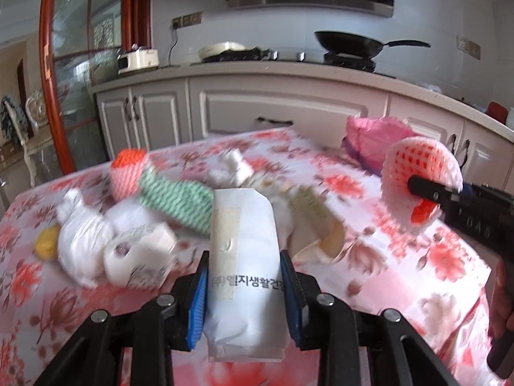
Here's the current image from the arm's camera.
How far does the white paper-wrapped packet at 245,326 sit from the black wok at 341,43, in cm? Leave out the unit.
94

gripper aperture needed for the white paper-wrapped packet at 245,326, in cm? Leave out the unit.
3

Which is nearest the camera out of the pink bag at 368,139 and the white paper-wrapped packet at 245,326?
white paper-wrapped packet

